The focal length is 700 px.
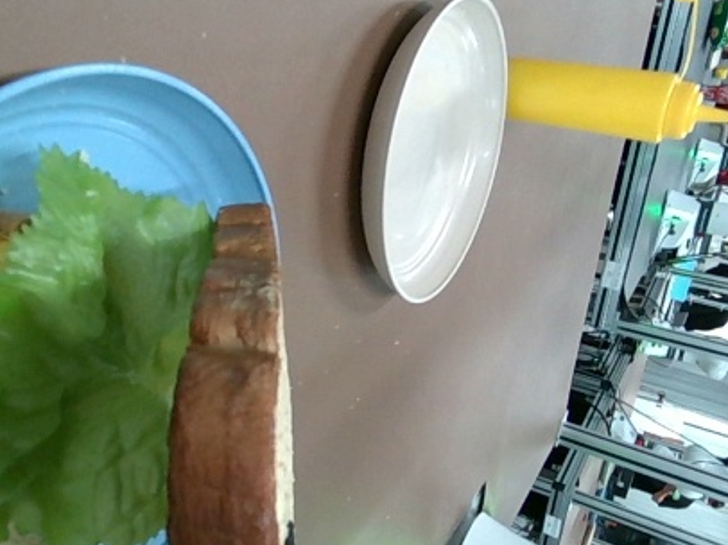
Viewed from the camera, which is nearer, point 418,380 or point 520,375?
point 418,380

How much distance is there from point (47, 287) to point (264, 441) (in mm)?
106

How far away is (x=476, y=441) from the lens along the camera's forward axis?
2.921 feet

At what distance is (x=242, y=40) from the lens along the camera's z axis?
0.296 m

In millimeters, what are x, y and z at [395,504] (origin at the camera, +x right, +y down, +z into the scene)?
(29, 218, 650)

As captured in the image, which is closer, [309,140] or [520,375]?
[309,140]

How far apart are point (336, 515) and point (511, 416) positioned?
1.942ft

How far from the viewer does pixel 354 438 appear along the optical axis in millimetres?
518

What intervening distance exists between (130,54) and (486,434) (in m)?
0.789

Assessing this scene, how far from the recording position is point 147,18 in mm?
247

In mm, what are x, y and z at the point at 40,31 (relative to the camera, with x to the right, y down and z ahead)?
(-101, -75, 209)

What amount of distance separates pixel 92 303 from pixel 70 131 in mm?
64

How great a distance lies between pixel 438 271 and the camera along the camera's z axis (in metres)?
0.529

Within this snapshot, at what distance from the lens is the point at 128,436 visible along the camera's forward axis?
0.595 feet

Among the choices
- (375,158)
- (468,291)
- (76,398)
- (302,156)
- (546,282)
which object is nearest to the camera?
(76,398)

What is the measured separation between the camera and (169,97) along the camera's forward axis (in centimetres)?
23.9

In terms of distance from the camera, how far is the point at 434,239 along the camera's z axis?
20.95 inches

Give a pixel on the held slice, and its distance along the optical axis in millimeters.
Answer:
[232,397], 105 millimeters

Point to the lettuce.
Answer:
(54, 379)
